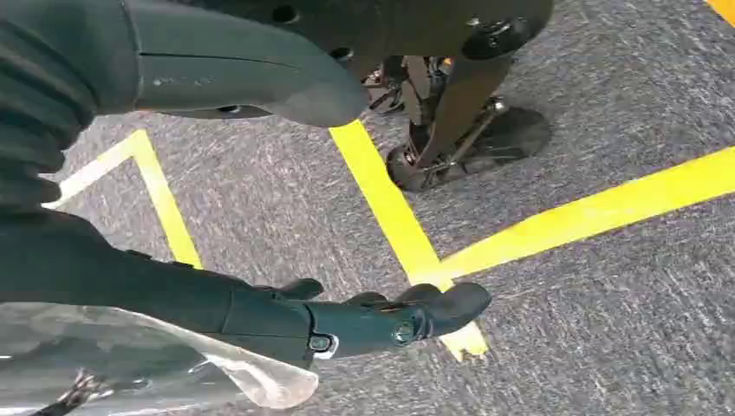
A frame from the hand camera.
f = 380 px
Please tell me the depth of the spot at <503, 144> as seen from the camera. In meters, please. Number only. 0.389
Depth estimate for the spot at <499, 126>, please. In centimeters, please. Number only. 38.9
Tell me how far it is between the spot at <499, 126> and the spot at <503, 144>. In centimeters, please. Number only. 1.8
